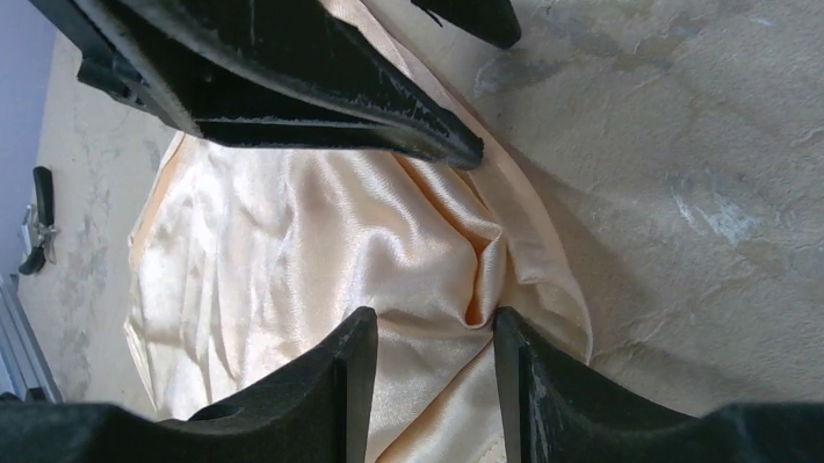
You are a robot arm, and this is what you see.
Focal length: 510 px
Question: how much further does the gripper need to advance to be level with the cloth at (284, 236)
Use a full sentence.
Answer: Along the tool axis, the cloth at (284, 236) sits beyond the tool tip by 5.0 cm.

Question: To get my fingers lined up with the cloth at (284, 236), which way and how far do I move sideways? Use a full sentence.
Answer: The side offset from the fingertips to the cloth at (284, 236) works out to 5.9 cm left.

